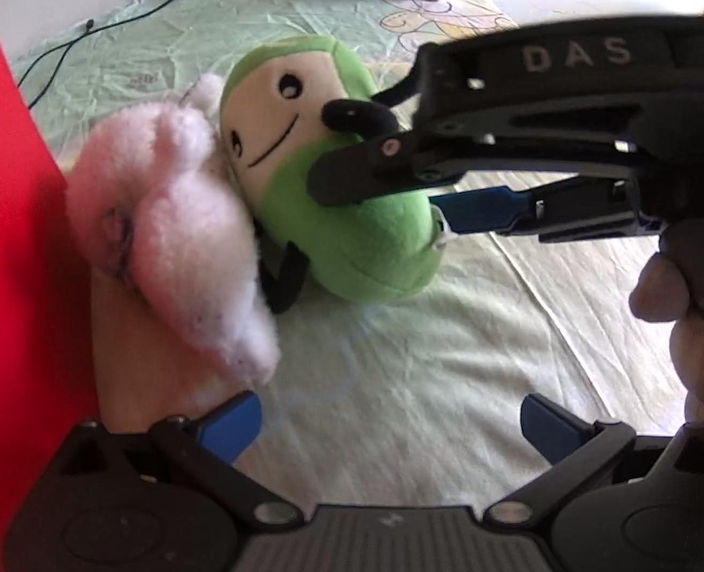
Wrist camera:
(1) Estimate the camera's range to the surface at (650,348).
Options: 17.6 cm | 83.6 cm | 8.1 cm | 38.3 cm
Solution: 17.6 cm
(2) Tell me the distance from the viewpoint to the surface at (452,295).
Options: 27.1 cm | 18.7 cm | 8.8 cm | 12.8 cm
Solution: 18.7 cm
(3) I want to know how far the surface at (650,348) is from the surface at (133,317).
Options: 18.8 cm | 26.7 cm | 38.1 cm | 13.2 cm
Solution: 26.7 cm
(4) Please report the distance between the lens and the surface at (356,499).
Options: 14.4 cm | 24.7 cm
Solution: 14.4 cm
(5) Which is the more distant of the surface at (171,302) and the surface at (296,461)?
Options: the surface at (171,302) | the surface at (296,461)
Solution: the surface at (296,461)
